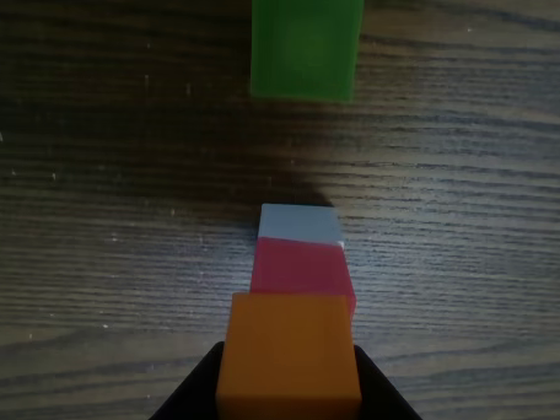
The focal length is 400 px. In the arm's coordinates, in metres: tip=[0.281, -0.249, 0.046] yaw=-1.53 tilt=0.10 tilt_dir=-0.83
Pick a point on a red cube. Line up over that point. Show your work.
Red cube: at (303, 273)
Spot straight below the gripper: (280, 257)
Gap right in the picture ≈ 0.006 m
Gap up in the picture ≈ 0.016 m, after correcting for the viewing angle (in raw pixels, the point is below the landing spot)
Picture right, in the arm's axes = (cos(yaw), sin(yaw)) = (cos(-1.53), sin(-1.53)) = (0.041, -0.999)
Picture up, in the arm's axes = (-sin(yaw), cos(yaw)) = (0.999, 0.041)
Move = gap right × picture right + gap up × picture up = 0.006 × (0.041, -0.999) + 0.016 × (0.999, 0.041) = (0.016, -0.005) m
New position = tip + move = (0.281, -0.249) + (0.016, -0.005) = (0.297, -0.254) m
Distance to move = √(0.016² + (-0.005)²) = 0.017 m
Lined up before the move (within 0.02 m)? 0.017 < 0.02, so yes
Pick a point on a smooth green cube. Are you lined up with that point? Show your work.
Smooth green cube: at (305, 49)
Spot straight below the gripper: (280, 257)
Gap right in the picture ≈ 0.006 m
Gap up in the picture ≈ 0.071 m
Picture right, in the arm's axes = (cos(yaw), sin(yaw)) = (cos(-1.53), sin(-1.53)) = (0.041, -0.999)
Picture up, in the arm's axes = (-sin(yaw), cos(yaw)) = (0.999, 0.041)
Move = gap right × picture right + gap up × picture up = 0.006 × (0.041, -0.999) + 0.071 × (0.999, 0.041) = (0.071, -0.003) m
New position = tip + move = (0.281, -0.249) + (0.071, -0.003) = (0.352, -0.252) m
Distance to move = √(0.071² + (-0.003)²) = 0.071 m
Lined up (within 0.02 m)? 0.071 ≥ 0.02, so no
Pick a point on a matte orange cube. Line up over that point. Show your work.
Matte orange cube: at (289, 360)
Spot straight below the gripper: (280, 257)
Gap right in the picture ≈ 0.001 m
Gap up in the picture ≈ 0.016 m, after correcting for the viewing angle (in raw pixels, the point is below the landing spot)
Picture right, in the arm's axes = (cos(yaw), sin(yaw)) = (cos(-1.53), sin(-1.53)) = (0.041, -0.999)
Picture up, in the arm's axes = (-sin(yaw), cos(yaw)) = (0.999, 0.041)
Move = gap right × picture right + gap up × picture up = 0.001 × (0.041, -0.999) + 0.016 × (0.999, 0.041) = (0.016, 0.000) m
New position = tip + move = (0.281, -0.249) + (0.016, 0.000) = (0.297, -0.249) m
Distance to move = √(0.016² + 0.000²) = 0.016 m
Lined up before the move (within 0.02 m)? 0.016 < 0.02, so yes
